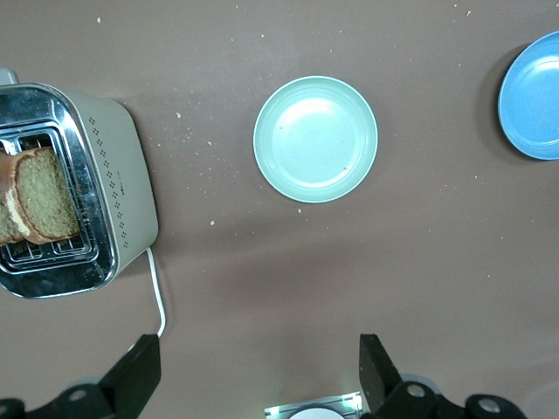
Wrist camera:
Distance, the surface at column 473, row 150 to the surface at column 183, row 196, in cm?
About 50.2 centimetres, straight-line.
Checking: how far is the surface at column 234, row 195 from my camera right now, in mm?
The camera is 580 millimetres from the surface at column 234, row 195.
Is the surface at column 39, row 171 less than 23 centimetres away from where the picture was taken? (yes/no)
No.
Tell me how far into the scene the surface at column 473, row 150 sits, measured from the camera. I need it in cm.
Approximately 57.6 centimetres.
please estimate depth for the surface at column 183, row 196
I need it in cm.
The surface at column 183, row 196 sits about 57.6 centimetres away.
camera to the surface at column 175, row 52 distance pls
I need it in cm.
52.7 centimetres.
